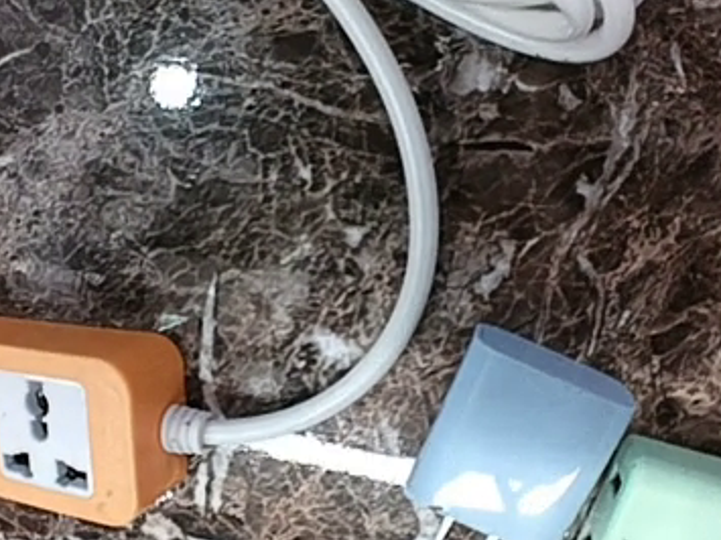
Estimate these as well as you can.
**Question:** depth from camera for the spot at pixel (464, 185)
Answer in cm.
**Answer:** 17.4 centimeters, roughly.

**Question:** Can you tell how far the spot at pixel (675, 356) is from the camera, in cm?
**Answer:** The depth is 16.8 centimeters.

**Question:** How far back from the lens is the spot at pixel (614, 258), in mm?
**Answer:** That's 168 millimeters.

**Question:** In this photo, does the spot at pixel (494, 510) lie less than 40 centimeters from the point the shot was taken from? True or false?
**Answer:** true

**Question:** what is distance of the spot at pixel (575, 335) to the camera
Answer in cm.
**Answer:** Roughly 17.2 centimeters from the viewpoint.

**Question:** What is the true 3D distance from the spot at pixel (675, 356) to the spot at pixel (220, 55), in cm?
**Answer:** About 14.5 centimeters, straight-line.

